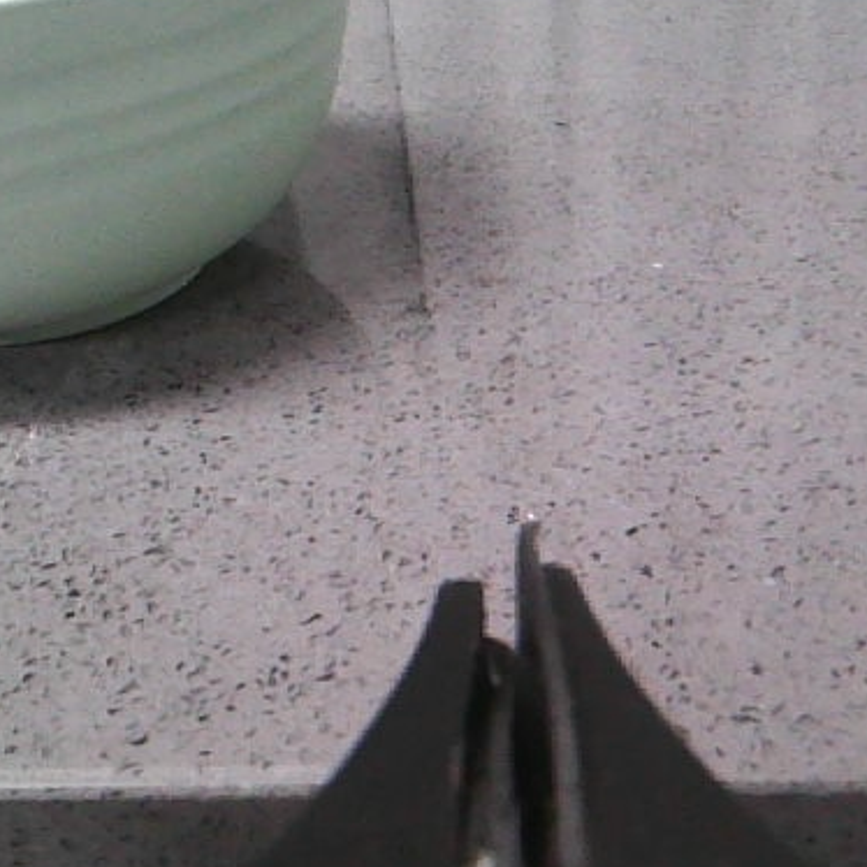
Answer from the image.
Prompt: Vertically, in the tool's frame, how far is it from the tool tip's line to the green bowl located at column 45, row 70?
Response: Up 4.4 cm.

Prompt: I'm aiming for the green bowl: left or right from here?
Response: Left.

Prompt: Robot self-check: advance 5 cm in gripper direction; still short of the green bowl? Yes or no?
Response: Yes.

